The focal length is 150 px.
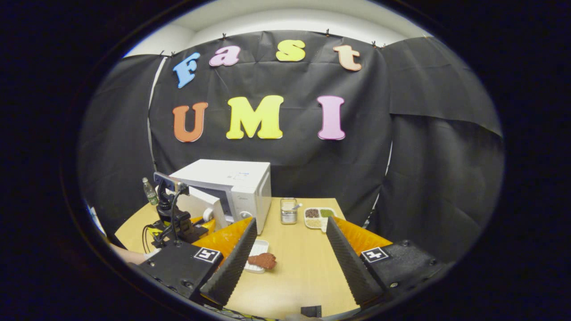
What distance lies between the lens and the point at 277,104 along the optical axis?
806 millimetres

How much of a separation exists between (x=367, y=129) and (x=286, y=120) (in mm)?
522

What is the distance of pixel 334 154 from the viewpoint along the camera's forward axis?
0.848 m

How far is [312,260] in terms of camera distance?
15.09 inches

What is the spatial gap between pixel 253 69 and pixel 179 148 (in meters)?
0.808

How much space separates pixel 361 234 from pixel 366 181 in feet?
2.994

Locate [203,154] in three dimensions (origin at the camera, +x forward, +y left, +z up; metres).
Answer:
(0.855, 0.575, 0.071)

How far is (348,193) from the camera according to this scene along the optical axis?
907mm

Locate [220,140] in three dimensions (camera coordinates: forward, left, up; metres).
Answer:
(0.846, 0.440, 0.173)

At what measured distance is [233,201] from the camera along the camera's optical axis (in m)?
0.436

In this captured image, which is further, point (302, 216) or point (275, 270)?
point (302, 216)

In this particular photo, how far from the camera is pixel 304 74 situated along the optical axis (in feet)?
2.396

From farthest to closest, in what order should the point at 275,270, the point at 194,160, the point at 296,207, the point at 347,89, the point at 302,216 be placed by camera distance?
the point at 194,160 → the point at 347,89 → the point at 302,216 → the point at 296,207 → the point at 275,270

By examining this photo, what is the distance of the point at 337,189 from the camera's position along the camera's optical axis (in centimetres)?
90.4

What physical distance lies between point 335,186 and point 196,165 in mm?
843

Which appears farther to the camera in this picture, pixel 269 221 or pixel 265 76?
pixel 265 76

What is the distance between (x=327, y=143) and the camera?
32.74 inches
